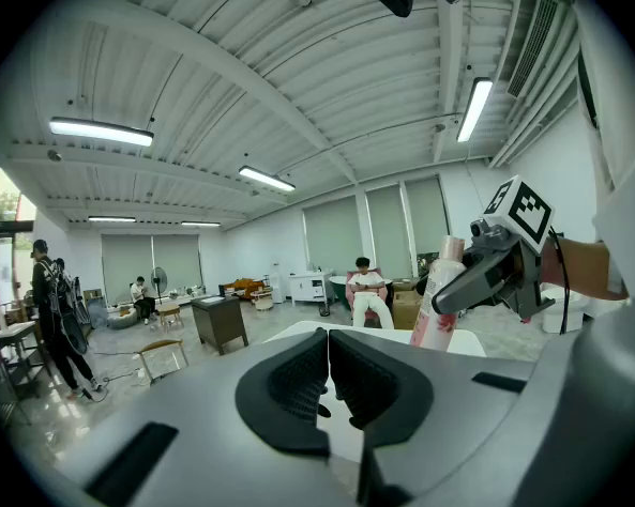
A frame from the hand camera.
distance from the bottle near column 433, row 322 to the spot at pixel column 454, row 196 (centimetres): 366
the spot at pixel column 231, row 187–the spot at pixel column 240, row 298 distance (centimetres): 360
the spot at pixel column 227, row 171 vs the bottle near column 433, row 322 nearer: bottle near column 433, row 322
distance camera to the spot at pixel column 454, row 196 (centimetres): 248
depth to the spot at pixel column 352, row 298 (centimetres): 228
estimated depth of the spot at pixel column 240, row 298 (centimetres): 492
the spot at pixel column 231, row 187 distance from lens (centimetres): 276
